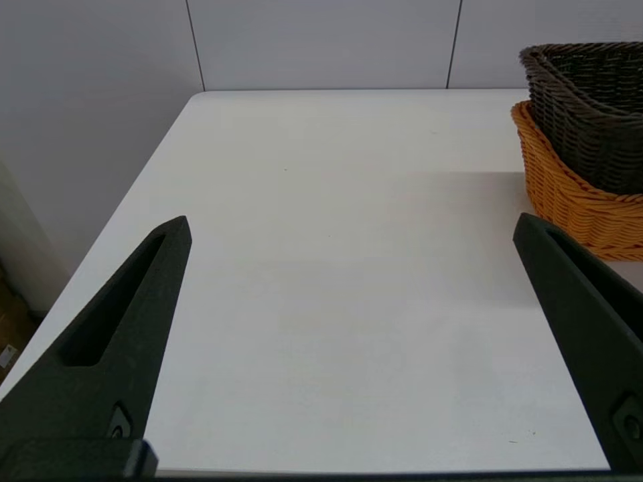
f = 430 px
farther from camera: the spot at pixel (369, 83) than the orange-tan basket located at (622, 214)? Answer yes or no.
yes
Determine whether the spot at pixel (8, 196) is located at a distance greater than 130 centimeters from the camera. Answer yes or no.
no
What distance is the spot at pixel (491, 248) from the camera at?
41.4 centimeters
Please give distance of the spot at pixel (195, 229) from the orange-tan basket located at (622, 214).
38.1 centimeters
Measure the straight-line distance from the spot at pixel (568, 288) to the spot at pixel (189, 162).
51.0 centimeters
What distance separates the spot at pixel (327, 161) from the camera?
53.8 centimeters
